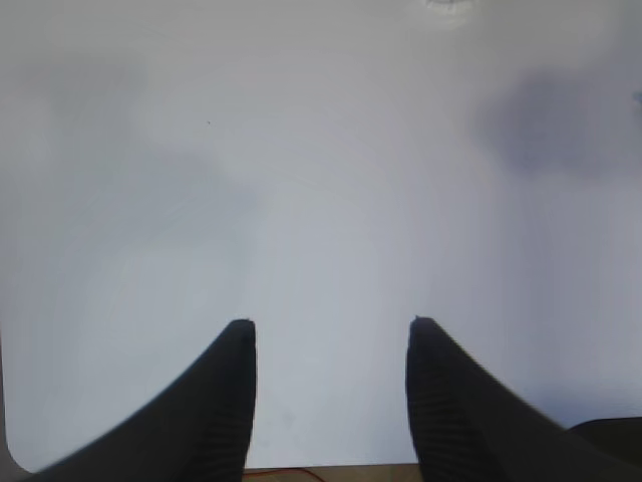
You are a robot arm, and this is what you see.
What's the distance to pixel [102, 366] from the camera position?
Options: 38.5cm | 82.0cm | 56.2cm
38.5cm
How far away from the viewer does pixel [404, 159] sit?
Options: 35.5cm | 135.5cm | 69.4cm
35.5cm
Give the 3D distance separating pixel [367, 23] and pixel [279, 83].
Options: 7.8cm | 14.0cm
7.8cm
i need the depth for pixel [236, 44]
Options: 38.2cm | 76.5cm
38.2cm
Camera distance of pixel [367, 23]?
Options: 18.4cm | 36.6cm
36.6cm
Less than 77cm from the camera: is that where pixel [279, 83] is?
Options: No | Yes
Yes
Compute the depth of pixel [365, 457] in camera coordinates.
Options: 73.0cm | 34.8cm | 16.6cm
34.8cm
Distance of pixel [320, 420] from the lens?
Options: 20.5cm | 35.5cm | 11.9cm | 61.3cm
35.5cm
